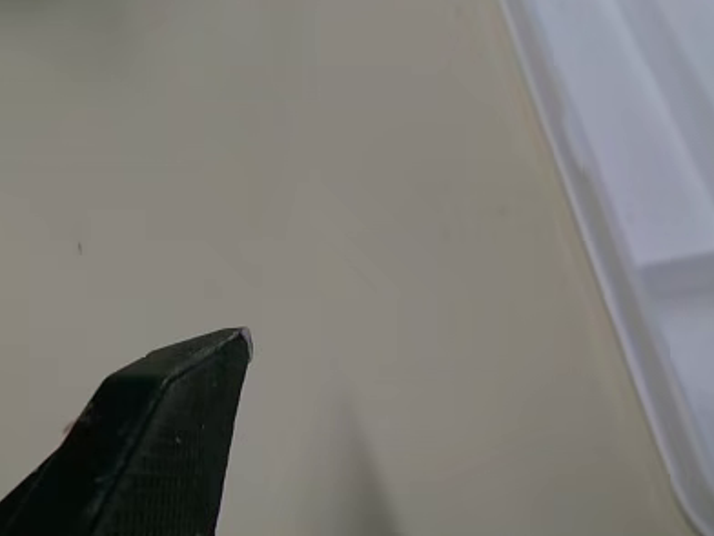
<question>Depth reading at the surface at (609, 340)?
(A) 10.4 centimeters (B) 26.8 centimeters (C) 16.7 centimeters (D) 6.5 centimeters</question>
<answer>(C)</answer>
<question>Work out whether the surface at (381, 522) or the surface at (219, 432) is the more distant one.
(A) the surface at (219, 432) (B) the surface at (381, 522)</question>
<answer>(B)</answer>
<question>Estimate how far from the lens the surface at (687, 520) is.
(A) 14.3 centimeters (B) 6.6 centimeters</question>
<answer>(A)</answer>
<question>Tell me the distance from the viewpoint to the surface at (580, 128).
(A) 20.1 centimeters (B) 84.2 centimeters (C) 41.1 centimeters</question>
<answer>(A)</answer>
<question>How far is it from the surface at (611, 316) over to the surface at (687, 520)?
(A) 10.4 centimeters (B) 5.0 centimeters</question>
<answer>(B)</answer>
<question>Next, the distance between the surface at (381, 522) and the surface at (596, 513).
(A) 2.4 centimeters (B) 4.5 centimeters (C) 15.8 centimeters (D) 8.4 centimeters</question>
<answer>(B)</answer>
